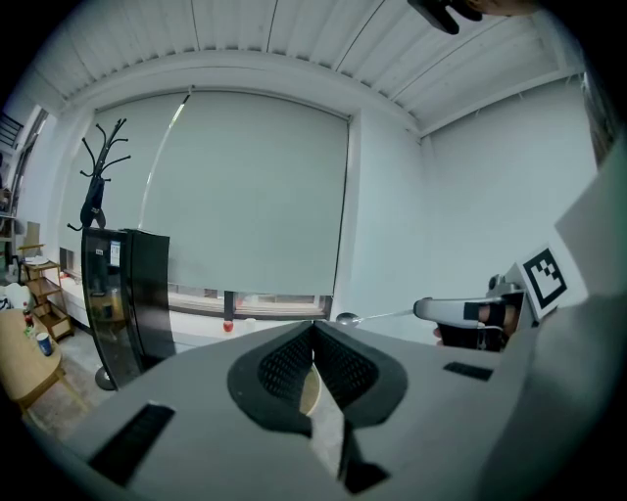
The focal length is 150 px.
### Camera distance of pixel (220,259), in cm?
Looks like 102.3 centimetres.

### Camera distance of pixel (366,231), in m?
1.179 metres or so.

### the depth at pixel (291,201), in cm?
The camera is 118.3 centimetres from pixel (291,201).

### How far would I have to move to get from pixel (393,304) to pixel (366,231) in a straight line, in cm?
Looks like 78.9 centimetres.

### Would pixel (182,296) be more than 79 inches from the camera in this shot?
no

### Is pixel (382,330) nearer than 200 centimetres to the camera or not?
yes

